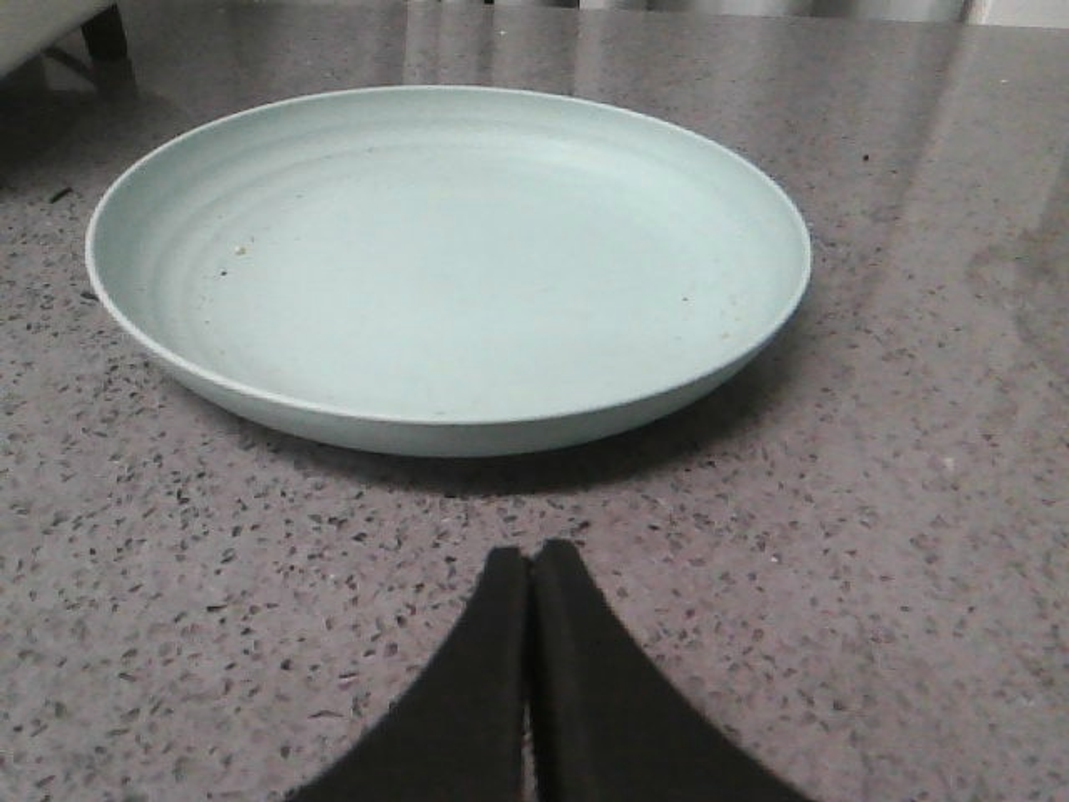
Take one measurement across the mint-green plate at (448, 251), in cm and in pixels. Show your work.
Physical size ≈ 18.4 cm
Edge pixels: (87, 271), (810, 271)
Size in pixels = 810 − 87 = 723 px
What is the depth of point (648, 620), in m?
0.164
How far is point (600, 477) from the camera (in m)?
0.196
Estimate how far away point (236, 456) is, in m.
0.194
